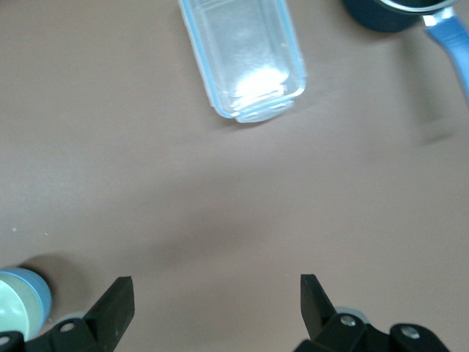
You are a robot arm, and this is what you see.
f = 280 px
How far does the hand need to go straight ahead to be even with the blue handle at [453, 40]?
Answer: approx. 22.5 centimetres
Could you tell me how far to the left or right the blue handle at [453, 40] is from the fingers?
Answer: right by 29.4 centimetres
